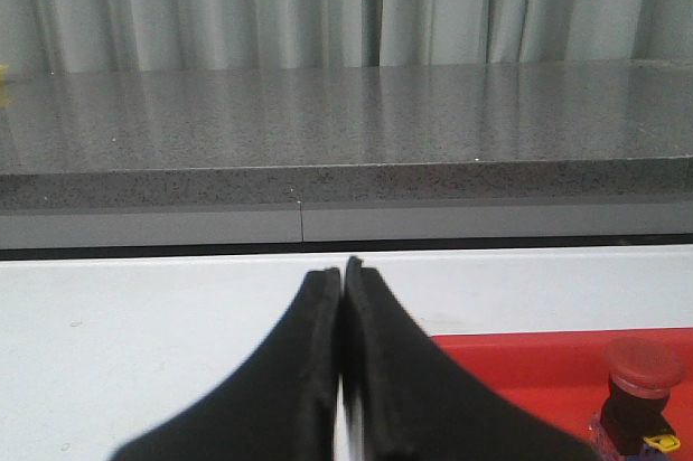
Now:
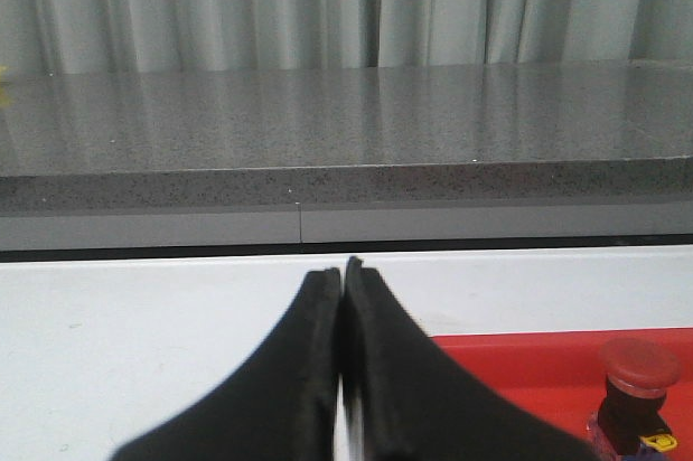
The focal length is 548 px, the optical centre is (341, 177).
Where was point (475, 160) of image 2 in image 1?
[477, 159]
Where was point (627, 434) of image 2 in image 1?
[630, 435]
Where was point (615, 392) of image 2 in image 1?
[618, 392]
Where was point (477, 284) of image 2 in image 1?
[479, 284]
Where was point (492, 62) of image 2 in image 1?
[493, 61]
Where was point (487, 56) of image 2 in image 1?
[489, 56]
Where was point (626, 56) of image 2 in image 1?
[628, 56]
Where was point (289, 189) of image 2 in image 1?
[291, 188]
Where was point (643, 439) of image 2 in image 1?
[646, 439]
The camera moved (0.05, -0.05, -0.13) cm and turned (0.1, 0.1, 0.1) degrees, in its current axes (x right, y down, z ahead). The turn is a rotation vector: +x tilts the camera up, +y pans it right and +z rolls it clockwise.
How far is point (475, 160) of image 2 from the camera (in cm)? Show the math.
In image 1: (477, 159)
Lens distortion: small
With the camera's turn undone = (477, 159) rotated by (-0.1, -0.1, -0.1) degrees = (476, 160)
Disparity in x = 476 - 475 = 1 px, too small to triangulate
Depth ≈ 55.2 cm
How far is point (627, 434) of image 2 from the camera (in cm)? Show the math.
In image 1: (630, 435)
Lens distortion: small
With the camera's turn undone = (630, 435) rotated by (-0.1, -0.1, -0.1) degrees = (629, 435)
Disparity in x = 629 - 627 = 2 px, too small to triangulate
Depth ≈ 29.4 cm
